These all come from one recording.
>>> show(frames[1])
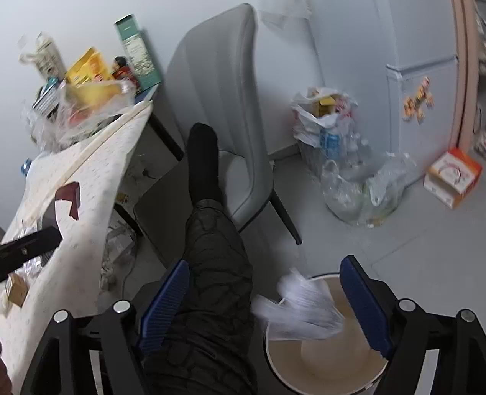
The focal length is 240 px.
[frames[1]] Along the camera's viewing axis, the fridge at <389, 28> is 46.2 cm out.
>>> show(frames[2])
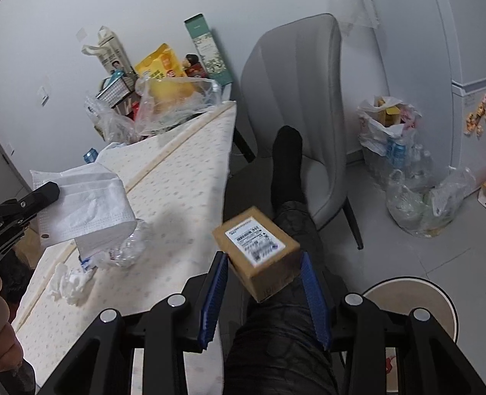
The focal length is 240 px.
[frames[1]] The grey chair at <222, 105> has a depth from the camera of 70.2 cm.
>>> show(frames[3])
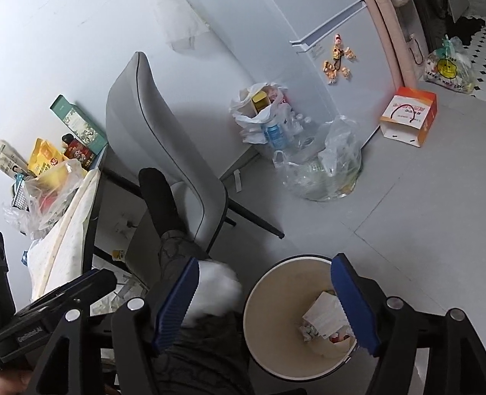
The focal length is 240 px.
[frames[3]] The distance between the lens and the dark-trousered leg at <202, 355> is 31.0 cm.
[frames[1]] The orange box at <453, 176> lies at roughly 71.0 cm from the camera.
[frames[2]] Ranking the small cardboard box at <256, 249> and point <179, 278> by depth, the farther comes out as point <179, 278>.
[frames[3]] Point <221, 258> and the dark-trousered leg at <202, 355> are 84.8 cm apart.
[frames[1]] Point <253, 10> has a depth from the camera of 43.4 cm.
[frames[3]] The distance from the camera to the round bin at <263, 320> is 46.1 cm.
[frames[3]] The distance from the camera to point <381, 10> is 59.8 cm.
